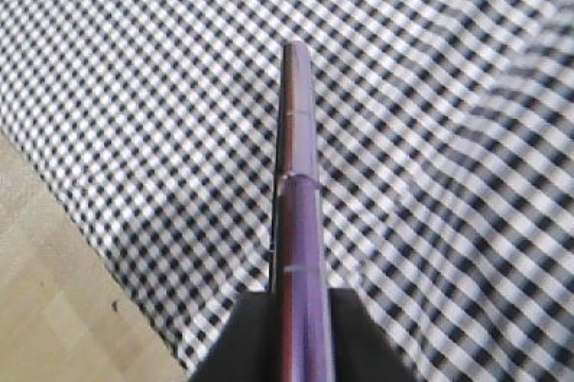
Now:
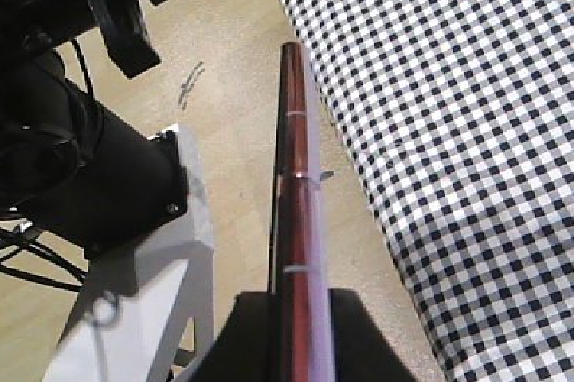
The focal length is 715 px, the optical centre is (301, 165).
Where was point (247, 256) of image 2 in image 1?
[63, 341]
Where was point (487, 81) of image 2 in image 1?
[136, 83]
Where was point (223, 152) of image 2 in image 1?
[13, 250]
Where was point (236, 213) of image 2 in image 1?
[43, 303]
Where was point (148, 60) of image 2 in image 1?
moved
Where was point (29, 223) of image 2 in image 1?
out of view
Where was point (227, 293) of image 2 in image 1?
out of view
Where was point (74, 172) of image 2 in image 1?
out of view
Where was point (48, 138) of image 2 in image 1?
out of view
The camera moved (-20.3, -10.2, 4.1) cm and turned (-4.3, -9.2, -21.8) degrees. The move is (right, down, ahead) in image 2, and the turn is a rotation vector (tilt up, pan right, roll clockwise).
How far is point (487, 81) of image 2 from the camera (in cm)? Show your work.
In image 1: (136, 83)
Lens distortion: small
With the camera's turn undone = (136, 83) rotated by (4.3, 9.2, 21.8) degrees = (301, -3)
Parallax in x = 301 - 487 = -186 px
Pixels from centre = 301 - 301 = 0 px
Depth = (focal length · move right - pixels from centre · move ahead) / parallax = (715 · (-20.3) - 0 · 4.1) / (-186) = (-14514.5 - 0) / (-186) = -14514.5 / (-186) = 78.0 cm
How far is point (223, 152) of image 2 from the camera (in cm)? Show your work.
In image 1: (13, 250)
Lens distortion: small
With the camera's turn undone = (13, 250) rotated by (4.3, 9.2, 21.8) degrees = (137, 108)
Parallax in x = 137 - 223 = -86 px
Pixels from centre = 137 - 301 = -164 px
Depth = (focal length · move right - pixels from centre · move ahead) / parallax = (715 · (-20.3) - (-164) · 4.1) / (-86) = (-14514.5 - (-672.4)) / (-86) = -13842.1 / (-86) = 161.0 cm
